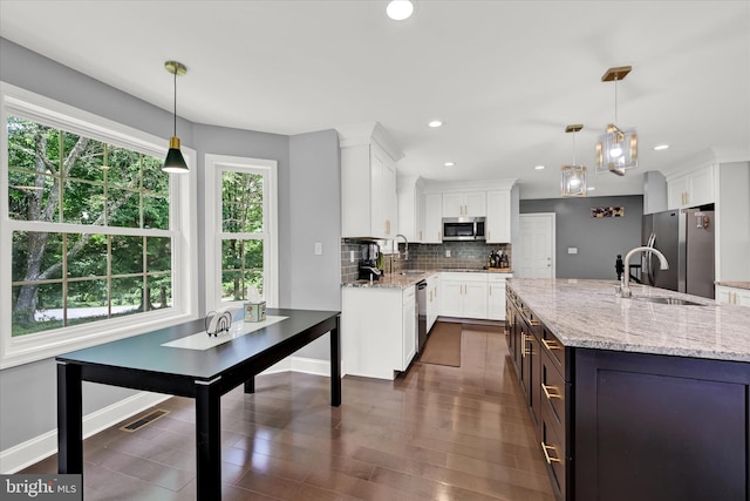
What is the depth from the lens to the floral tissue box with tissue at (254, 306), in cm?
222.3
